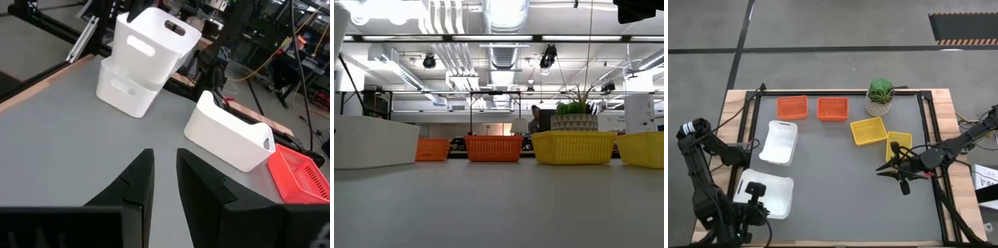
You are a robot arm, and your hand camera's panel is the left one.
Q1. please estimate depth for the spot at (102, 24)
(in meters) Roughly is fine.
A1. 0.62 meters

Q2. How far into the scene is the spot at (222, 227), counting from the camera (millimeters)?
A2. 63 millimeters

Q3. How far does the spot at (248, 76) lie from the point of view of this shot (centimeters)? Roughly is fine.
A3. 408 centimeters

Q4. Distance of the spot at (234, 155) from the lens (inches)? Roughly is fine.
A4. 20 inches

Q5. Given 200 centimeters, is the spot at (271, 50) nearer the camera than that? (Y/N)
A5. N

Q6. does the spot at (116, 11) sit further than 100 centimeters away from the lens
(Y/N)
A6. N

